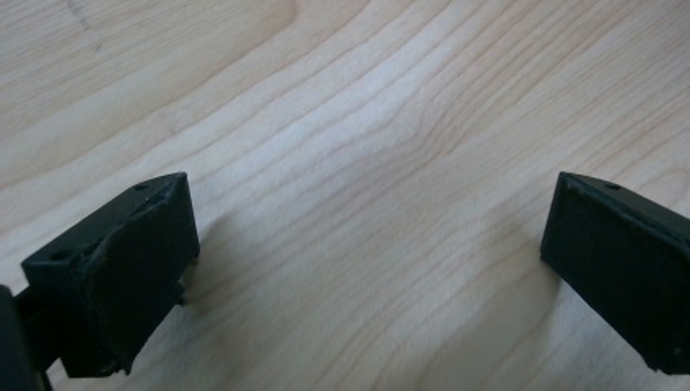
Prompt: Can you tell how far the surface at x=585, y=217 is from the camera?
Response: roughly 72 millimeters

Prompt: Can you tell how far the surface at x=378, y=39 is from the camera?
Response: roughly 123 millimeters

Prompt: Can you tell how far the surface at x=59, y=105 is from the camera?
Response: roughly 111 millimeters

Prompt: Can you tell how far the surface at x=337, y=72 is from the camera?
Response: roughly 117 millimeters

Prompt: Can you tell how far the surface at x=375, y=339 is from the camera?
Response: roughly 86 millimeters

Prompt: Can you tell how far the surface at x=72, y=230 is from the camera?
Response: roughly 60 millimeters

